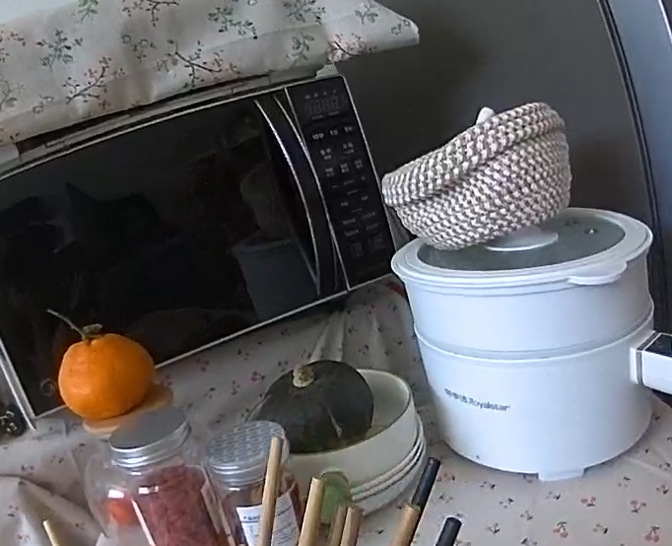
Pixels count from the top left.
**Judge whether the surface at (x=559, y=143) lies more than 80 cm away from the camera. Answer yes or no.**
No.

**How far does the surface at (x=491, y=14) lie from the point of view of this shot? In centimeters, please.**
67.4 cm.

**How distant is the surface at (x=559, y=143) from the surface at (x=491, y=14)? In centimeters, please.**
27.7 cm.

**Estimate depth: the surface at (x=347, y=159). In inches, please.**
26.7 in.

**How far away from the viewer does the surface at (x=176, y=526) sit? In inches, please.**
15.1 in.

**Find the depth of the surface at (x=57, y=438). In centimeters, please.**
57.7 cm.

